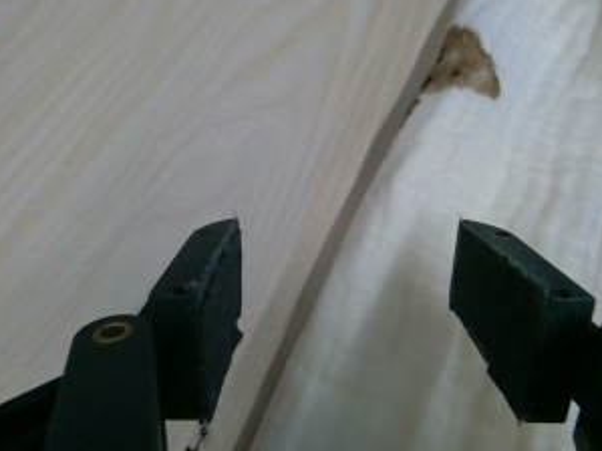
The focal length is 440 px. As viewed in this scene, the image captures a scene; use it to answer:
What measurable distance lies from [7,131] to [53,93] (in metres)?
0.020

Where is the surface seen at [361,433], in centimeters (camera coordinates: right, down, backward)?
(1.6, 5.5, -11.5)

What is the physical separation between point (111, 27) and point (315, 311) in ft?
0.431

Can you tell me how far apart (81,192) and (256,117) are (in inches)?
2.43

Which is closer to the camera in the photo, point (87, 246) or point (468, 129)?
point (87, 246)

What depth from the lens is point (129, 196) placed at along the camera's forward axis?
139 millimetres

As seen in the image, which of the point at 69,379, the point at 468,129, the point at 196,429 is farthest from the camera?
the point at 468,129

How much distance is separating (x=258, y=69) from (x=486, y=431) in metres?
0.138

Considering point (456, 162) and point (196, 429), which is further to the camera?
point (456, 162)

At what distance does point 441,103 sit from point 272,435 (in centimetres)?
12.4

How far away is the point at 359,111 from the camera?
6.12 inches

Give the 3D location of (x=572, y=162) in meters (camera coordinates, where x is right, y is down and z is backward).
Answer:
(0.095, -0.022, -0.151)

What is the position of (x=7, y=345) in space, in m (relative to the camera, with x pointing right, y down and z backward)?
(-0.080, 0.033, -0.120)

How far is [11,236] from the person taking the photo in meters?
0.132

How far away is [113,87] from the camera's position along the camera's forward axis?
0.155 metres

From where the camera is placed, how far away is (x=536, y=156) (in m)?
0.151

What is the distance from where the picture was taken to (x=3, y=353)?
11.9cm

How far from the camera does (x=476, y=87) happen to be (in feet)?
0.531

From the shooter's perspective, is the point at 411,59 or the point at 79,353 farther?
the point at 411,59

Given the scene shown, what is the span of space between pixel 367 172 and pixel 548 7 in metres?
0.117

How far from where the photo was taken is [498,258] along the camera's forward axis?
0.082 metres

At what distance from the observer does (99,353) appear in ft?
0.204

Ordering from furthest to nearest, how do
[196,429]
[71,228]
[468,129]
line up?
[468,129] > [71,228] > [196,429]
